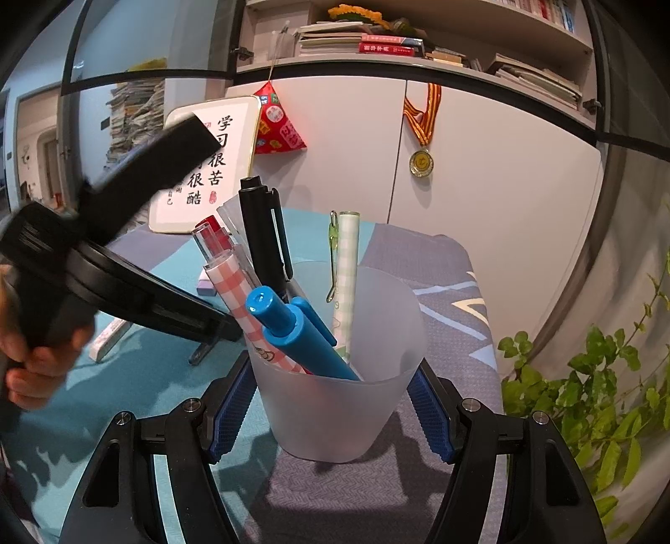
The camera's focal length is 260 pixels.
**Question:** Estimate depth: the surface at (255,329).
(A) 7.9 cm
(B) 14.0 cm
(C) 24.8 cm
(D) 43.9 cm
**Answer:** (A)

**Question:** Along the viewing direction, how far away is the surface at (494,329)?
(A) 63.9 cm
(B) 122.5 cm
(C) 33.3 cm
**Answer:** (A)

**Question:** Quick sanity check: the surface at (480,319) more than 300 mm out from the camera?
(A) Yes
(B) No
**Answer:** (B)

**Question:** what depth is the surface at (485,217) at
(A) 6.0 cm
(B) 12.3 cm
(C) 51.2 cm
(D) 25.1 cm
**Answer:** (C)

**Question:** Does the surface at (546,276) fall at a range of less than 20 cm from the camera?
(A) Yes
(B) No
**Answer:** (B)

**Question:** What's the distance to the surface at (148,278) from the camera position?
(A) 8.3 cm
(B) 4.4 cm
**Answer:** (A)

